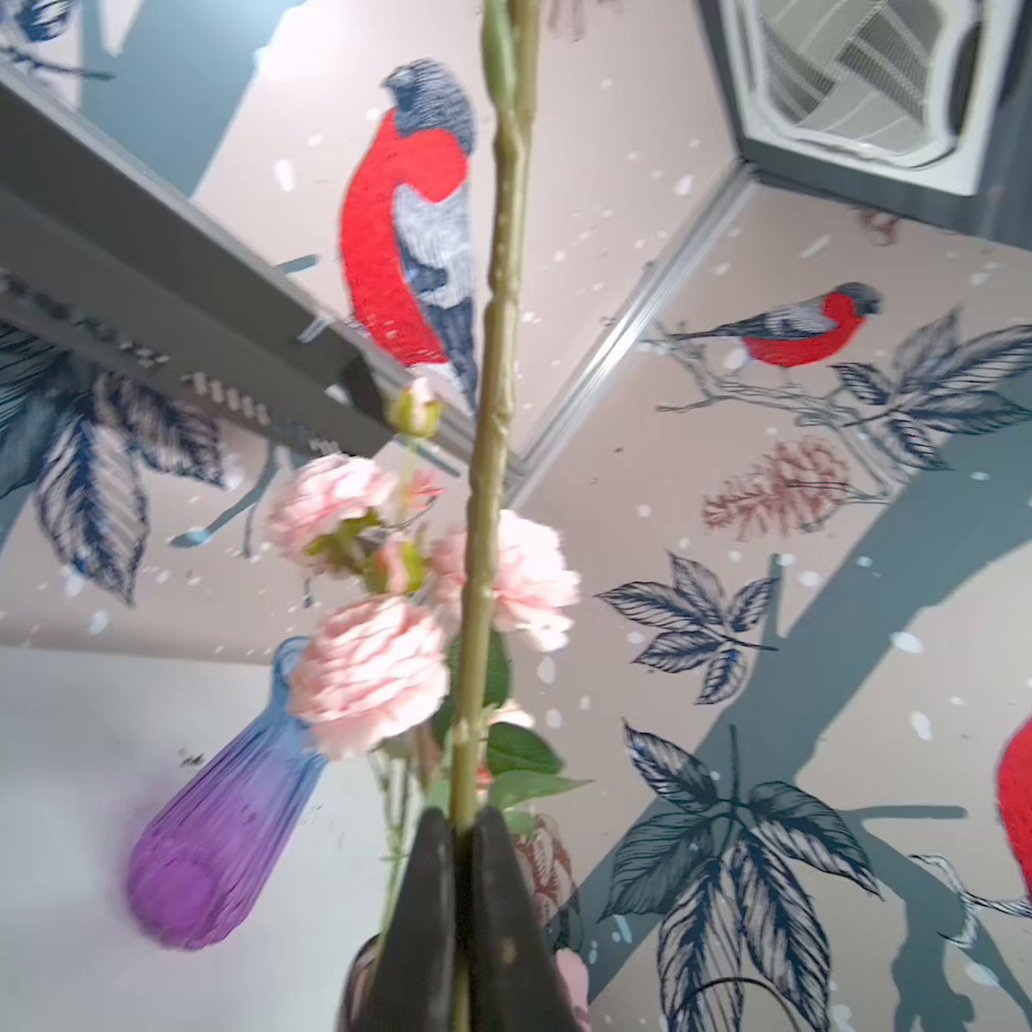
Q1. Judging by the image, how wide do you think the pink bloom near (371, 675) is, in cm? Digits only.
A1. 7.1

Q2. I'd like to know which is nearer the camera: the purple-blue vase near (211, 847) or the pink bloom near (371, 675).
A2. pink bloom

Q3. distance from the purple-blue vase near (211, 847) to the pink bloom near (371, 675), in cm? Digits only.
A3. 30.5

